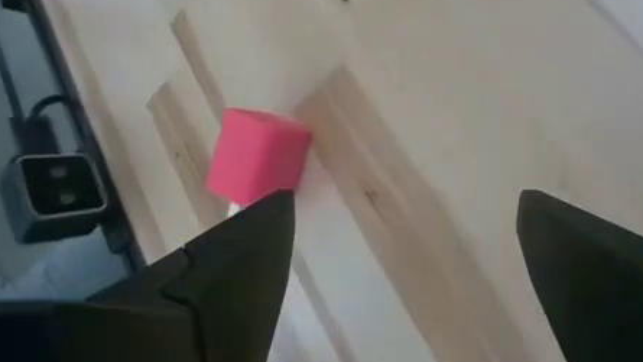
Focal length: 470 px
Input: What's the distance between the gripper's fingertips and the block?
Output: 11 cm
